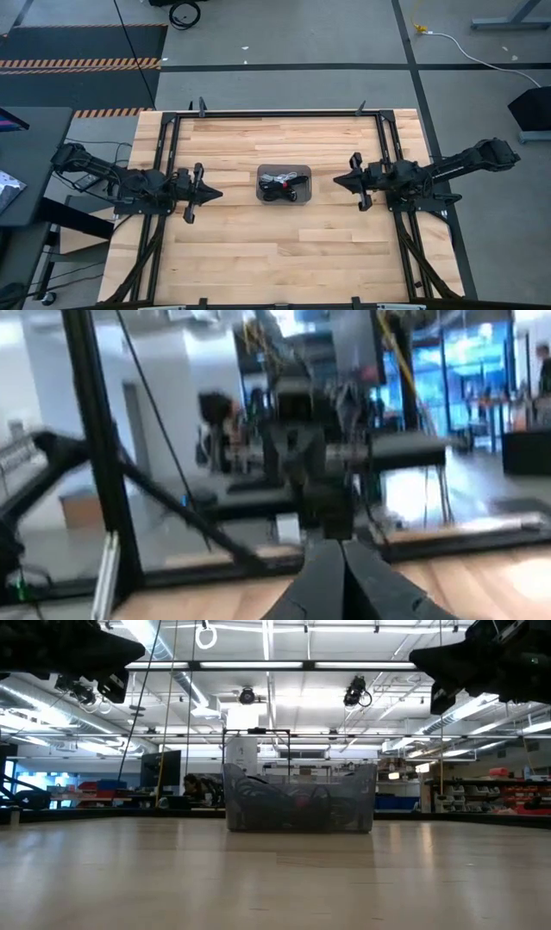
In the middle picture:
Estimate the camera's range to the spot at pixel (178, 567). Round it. About 32 in.
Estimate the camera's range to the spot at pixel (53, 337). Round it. About 201 in.
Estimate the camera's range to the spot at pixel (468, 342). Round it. About 205 in.
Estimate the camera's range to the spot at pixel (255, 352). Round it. About 200 in.
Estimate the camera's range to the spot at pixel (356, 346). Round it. About 56 in.
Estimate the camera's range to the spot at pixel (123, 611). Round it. About 27 in.
